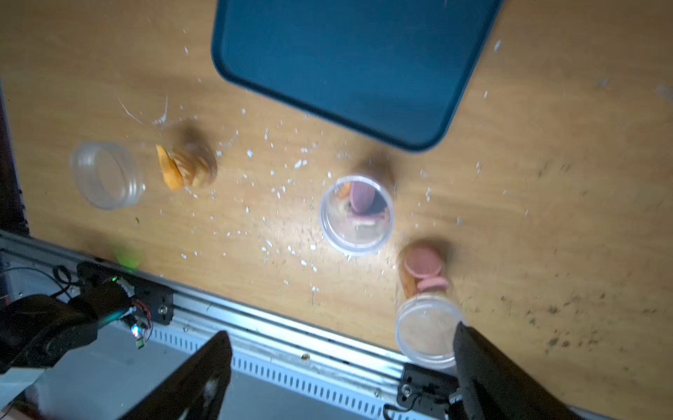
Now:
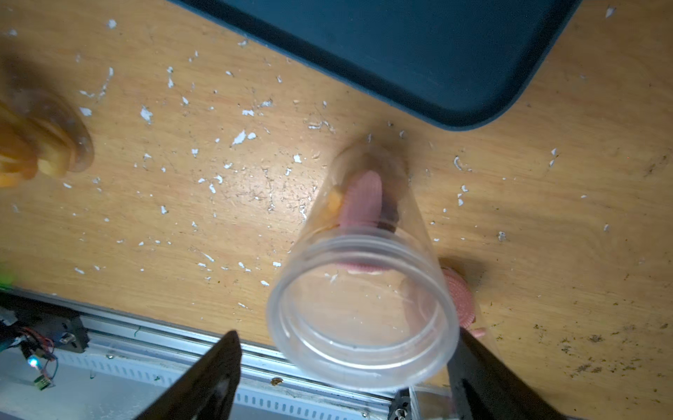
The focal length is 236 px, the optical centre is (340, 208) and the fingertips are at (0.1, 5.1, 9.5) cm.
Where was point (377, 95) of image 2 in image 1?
[371, 137]
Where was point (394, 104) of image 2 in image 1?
[381, 141]
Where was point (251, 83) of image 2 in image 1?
[307, 135]
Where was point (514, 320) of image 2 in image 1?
[483, 292]
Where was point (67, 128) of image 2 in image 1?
[207, 162]
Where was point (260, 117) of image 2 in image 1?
[310, 152]
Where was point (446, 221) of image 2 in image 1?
[421, 211]
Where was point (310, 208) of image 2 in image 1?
[334, 205]
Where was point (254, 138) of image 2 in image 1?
[306, 164]
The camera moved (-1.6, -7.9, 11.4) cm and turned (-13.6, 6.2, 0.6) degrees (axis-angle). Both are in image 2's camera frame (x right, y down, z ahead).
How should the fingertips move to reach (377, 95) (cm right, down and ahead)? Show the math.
Same point in image 1: (371, 137)
Lens distortion: small
With the camera's turn undone = (371, 137) rotated by (13.6, -6.2, -0.6) degrees = (346, 71)
Disparity in x = 346 − 377 = -31 px
Pixels from centre = 346 − 340 = 6 px
Depth = (focal length × move right − pixels from centre × move ahead) ÷ disparity = (236 × (-1.6) − 6 × 11.4) ÷ (-31) = (-377.6 − 68.4) ÷ (-31) = -446 ÷ (-31) = 14.4 cm
Right of the camera ≈ 2.2 cm
Down from the camera ≈ -6.5 cm
From the fingertips = (right, down, depth) − fingertips = (2.2, -6.5, 14.4) − (0.1, 5.1, 9.5) = (2.1, -11.6, 4.9) cm
Between the fingers? no
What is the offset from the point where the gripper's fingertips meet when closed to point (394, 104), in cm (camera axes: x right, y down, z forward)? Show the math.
Same point in image 1: (381, 141)
Lens distortion: small
With the camera's turn undone = (381, 141) rotated by (13.6, -6.2, -0.6) degrees = (357, 76)
Disparity in x = 357 − 394 = -37 px
Pixels from centre = 357 − 340 = 17 px
Depth = (focal length × move right − pixels from centre × move ahead) ÷ disparity = (236 × (-1.6) − 17 × 11.4) ÷ (-37) = (-377.6 − 193.8) ÷ (-37) = -571.4 ÷ (-37) = 15.4 cm
Right of the camera ≈ 3.5 cm
Down from the camera ≈ -6.4 cm
From the fingertips = (right, down, depth) − fingertips = (3.5, -6.4, 15.4) − (0.1, 5.1, 9.5) = (3.4, -11.5, 5.9) cm
Between the fingers? no
